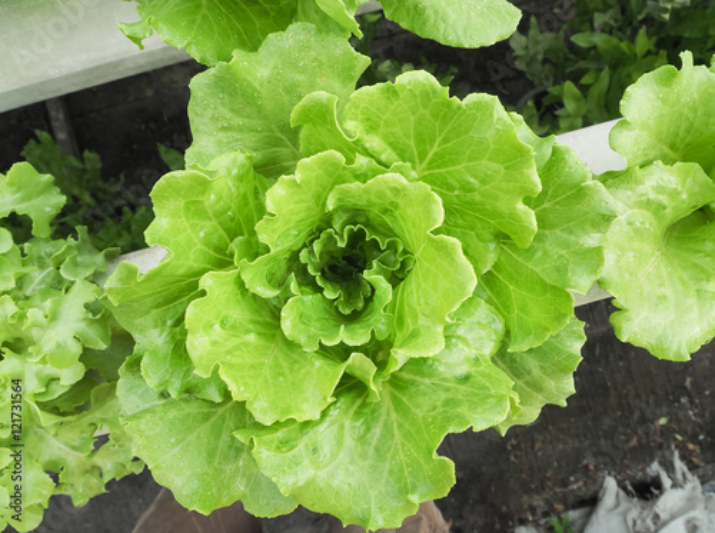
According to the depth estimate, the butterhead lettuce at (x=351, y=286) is 54.8 centimetres from the camera.
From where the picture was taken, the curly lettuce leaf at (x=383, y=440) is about 53.2 centimetres away.
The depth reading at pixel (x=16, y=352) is 61.9 centimetres.
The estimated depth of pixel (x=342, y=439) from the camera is 53.0 centimetres.
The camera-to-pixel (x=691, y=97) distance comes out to 55.3 centimetres.
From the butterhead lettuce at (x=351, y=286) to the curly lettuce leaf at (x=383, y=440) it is 8.5 centimetres.
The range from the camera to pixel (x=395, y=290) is 53.1 centimetres.
